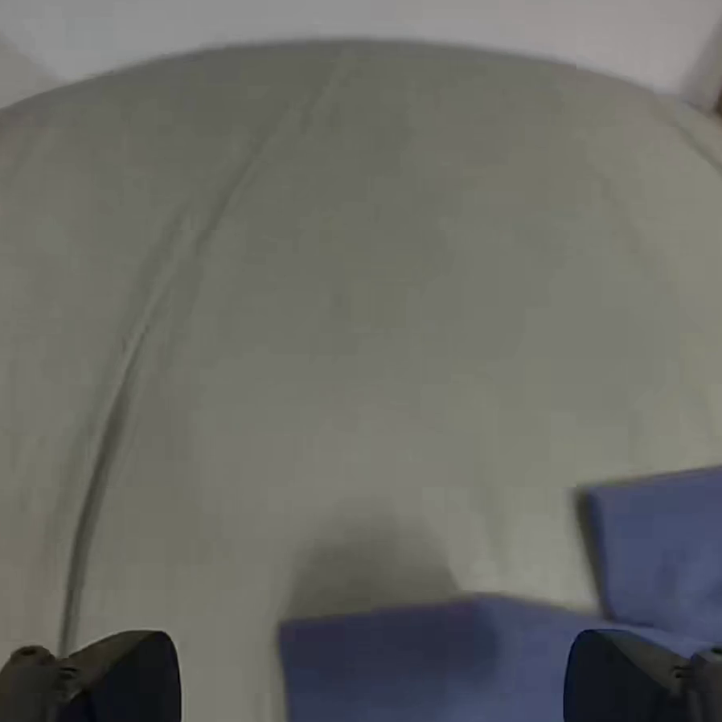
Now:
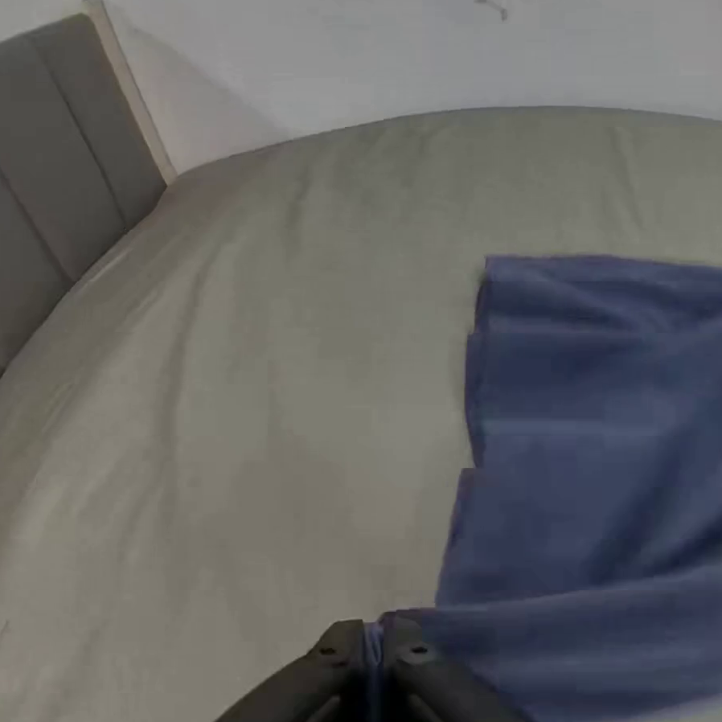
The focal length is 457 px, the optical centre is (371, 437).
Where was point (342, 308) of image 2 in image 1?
[17, 223]
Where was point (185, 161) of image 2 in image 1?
out of view
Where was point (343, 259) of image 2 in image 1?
[37, 185]
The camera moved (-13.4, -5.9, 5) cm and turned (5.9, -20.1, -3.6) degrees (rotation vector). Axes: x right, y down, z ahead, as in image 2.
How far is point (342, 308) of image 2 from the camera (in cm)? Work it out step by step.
In image 1: (17, 223)
Lens distortion: too large to triangulate
Estimated depth ≈ 29.5 cm
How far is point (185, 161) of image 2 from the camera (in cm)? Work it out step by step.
In image 1: out of view, so can't triangulate
Estimated depth ≈ 69.1 cm
